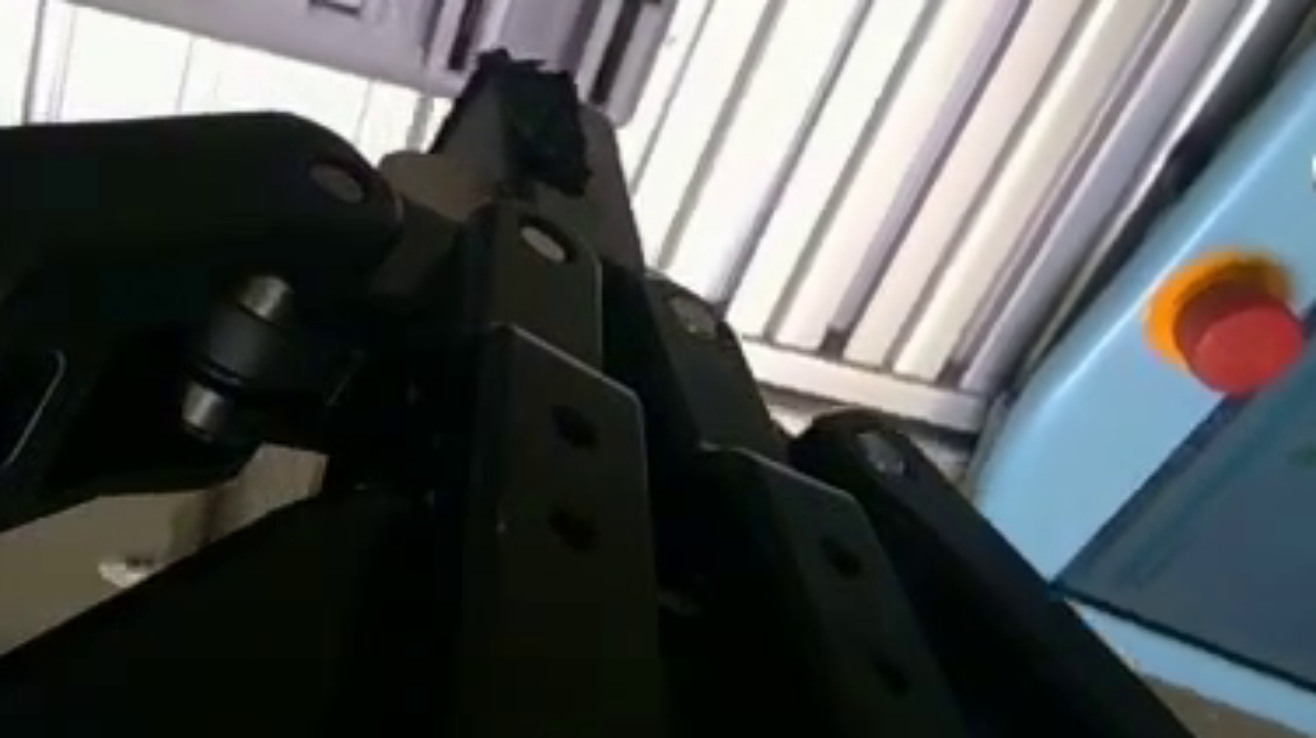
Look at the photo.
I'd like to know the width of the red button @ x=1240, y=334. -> 1.1 inches
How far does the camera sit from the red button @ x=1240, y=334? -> 13.9 inches
